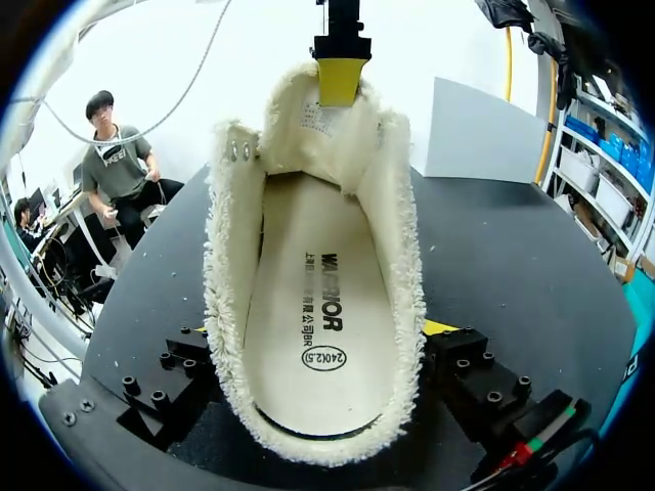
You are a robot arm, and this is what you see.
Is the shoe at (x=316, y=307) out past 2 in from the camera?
Yes.
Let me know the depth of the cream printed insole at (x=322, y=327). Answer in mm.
Depth: 87 mm.
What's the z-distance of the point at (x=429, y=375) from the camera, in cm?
I'd say 6.6 cm.
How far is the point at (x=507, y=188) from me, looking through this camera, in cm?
It's 25.5 cm away.
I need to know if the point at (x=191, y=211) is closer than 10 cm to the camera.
No.
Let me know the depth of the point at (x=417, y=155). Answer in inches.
10.8 in.
